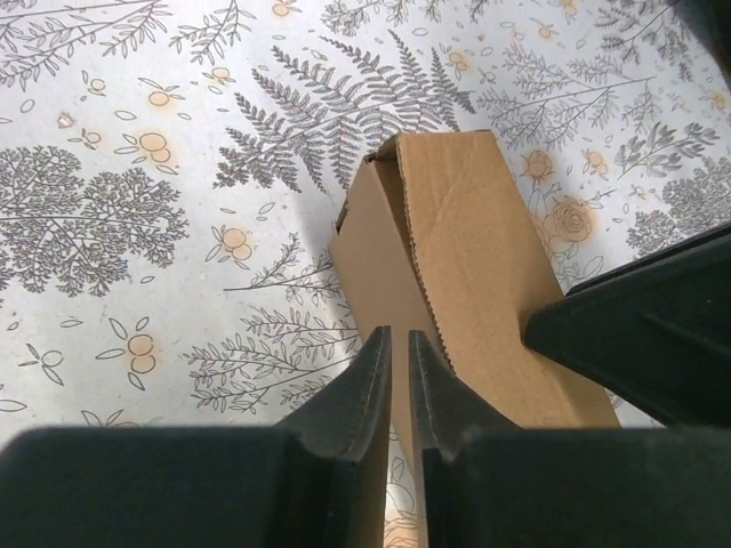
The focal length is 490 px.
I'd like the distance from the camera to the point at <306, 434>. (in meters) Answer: 0.075 m
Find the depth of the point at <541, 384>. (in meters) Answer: 0.149 m
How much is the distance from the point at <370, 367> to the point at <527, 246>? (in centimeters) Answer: 7.8 cm
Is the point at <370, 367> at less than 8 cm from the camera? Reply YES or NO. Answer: NO
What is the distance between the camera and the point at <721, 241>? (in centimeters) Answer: 10.9 cm
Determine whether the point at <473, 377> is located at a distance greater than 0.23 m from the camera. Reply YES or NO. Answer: NO
